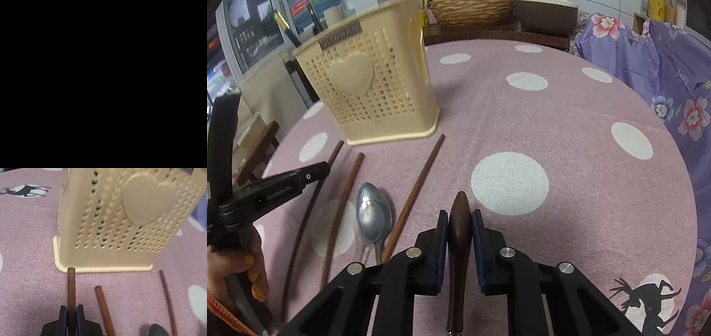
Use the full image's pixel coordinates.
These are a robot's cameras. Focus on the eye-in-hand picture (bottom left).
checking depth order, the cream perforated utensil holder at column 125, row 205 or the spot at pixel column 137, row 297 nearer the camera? the cream perforated utensil holder at column 125, row 205
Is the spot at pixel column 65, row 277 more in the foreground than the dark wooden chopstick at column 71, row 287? nope
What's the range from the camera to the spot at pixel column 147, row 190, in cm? 11.8 cm
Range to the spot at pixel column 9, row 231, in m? 0.190 m
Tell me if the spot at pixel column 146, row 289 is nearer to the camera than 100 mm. nope
